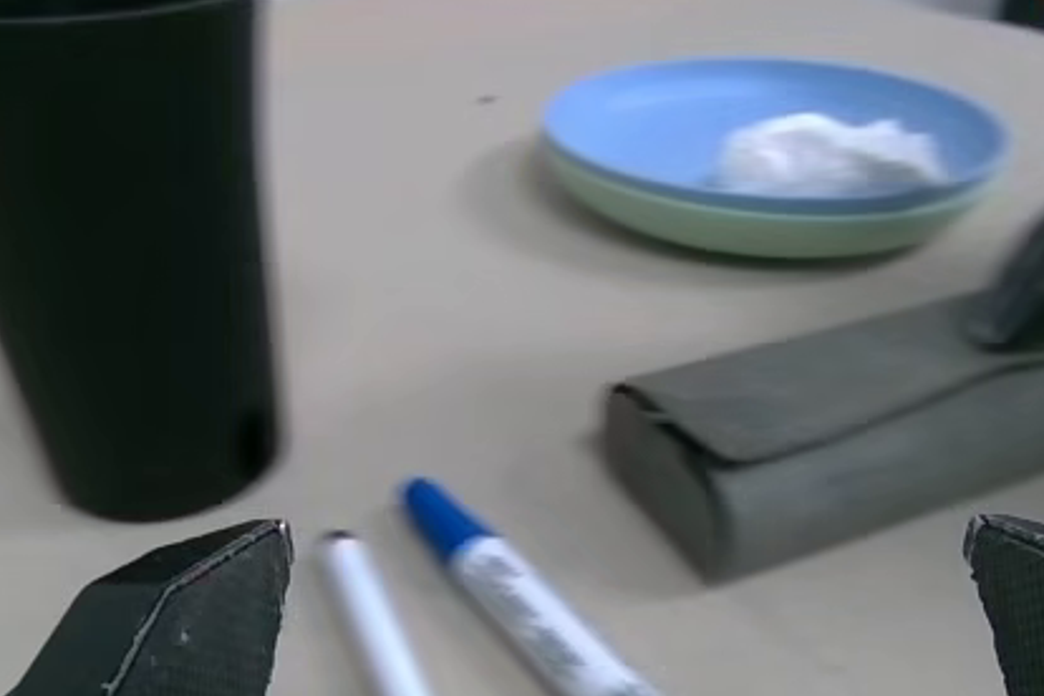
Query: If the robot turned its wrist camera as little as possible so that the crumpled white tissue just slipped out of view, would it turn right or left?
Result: Left.
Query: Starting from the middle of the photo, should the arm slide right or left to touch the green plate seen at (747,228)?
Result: Right.
